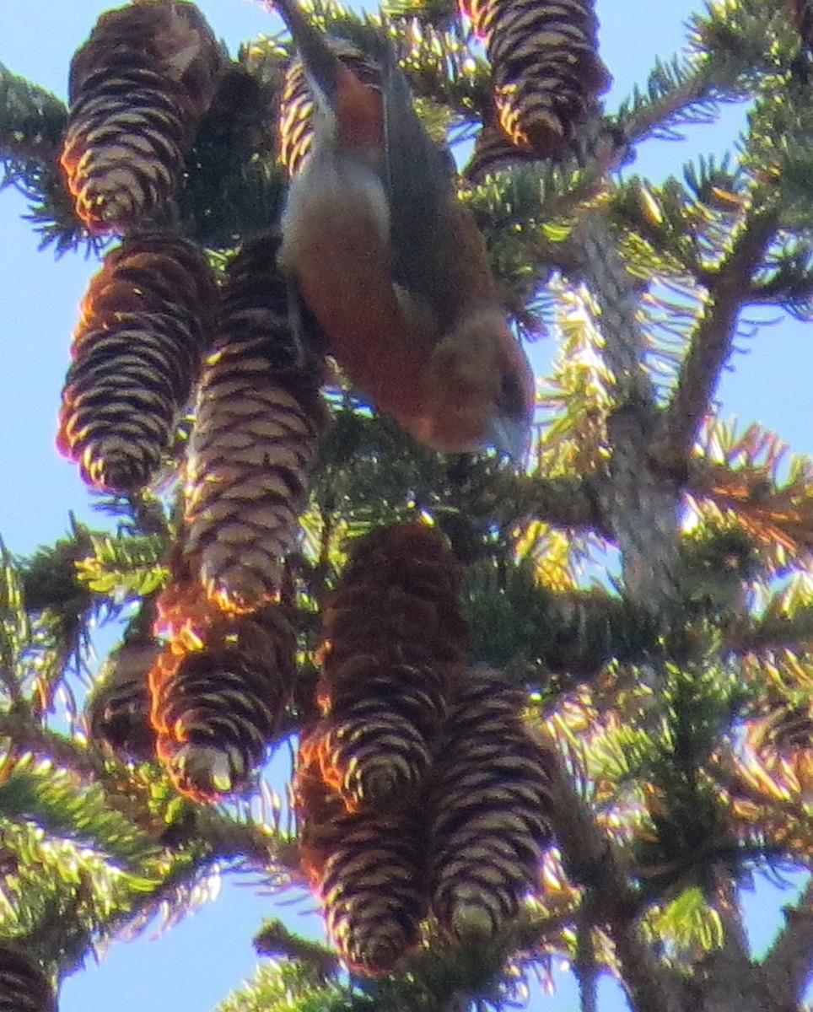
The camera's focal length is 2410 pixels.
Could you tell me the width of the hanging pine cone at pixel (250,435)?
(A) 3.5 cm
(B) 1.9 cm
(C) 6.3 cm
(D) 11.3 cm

A

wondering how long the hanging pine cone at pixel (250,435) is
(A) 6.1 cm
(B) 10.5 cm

B

